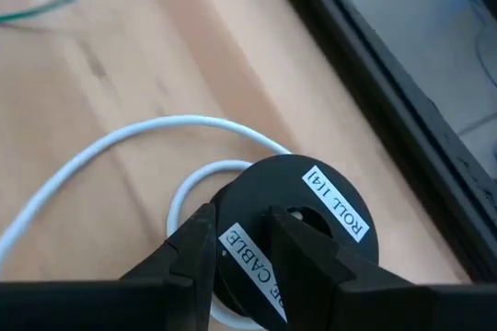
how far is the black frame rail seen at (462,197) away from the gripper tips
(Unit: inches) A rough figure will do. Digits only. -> 5
